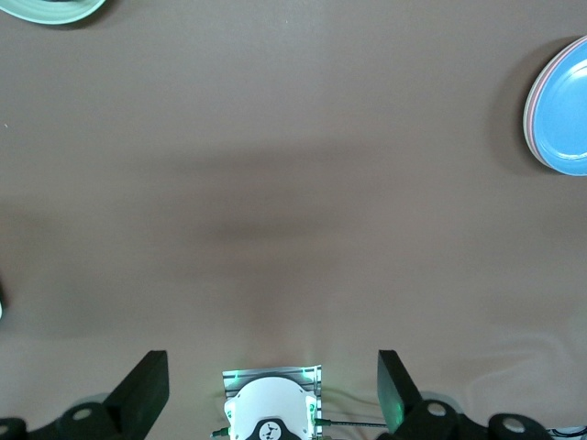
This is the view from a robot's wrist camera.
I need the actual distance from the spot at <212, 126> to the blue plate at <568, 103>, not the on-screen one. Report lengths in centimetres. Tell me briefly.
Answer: roughly 52.8 centimeters
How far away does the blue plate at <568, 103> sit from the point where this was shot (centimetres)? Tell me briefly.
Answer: About 52.7 centimeters from the camera.
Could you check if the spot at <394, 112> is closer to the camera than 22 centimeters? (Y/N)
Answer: N
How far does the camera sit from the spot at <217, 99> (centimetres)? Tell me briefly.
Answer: Approximately 49.1 centimeters.
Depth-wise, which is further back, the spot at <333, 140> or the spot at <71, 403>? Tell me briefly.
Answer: I'd go with the spot at <71, 403>.
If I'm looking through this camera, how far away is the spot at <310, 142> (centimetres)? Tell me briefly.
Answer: 52.6 centimeters, roughly.
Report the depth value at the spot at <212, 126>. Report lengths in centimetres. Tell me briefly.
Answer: The camera is 50.5 centimeters from the spot at <212, 126>.
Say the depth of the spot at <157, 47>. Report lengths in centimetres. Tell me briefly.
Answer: About 46.0 centimeters.
